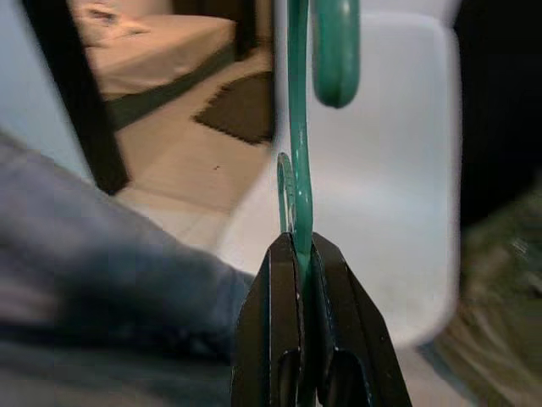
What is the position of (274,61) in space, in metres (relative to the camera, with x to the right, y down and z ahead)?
(0.010, -0.307, 0.771)

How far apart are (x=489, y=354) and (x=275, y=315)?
815 millimetres

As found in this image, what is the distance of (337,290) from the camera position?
77 mm

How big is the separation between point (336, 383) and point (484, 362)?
31.71 inches

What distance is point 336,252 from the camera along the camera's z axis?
0.088m

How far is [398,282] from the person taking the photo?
1.847 ft

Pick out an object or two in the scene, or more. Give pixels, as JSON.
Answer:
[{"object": "green wire hanger", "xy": [297, 152]}]

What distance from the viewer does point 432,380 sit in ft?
2.631

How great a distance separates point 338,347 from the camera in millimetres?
65

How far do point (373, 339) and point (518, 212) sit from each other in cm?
83.4

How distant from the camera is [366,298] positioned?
0.078 m

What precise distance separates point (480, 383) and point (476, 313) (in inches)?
5.65

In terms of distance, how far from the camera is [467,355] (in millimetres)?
714

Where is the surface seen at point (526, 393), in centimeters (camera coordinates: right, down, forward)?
(47.4, 36.2, 63.2)

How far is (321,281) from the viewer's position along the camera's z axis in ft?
0.261
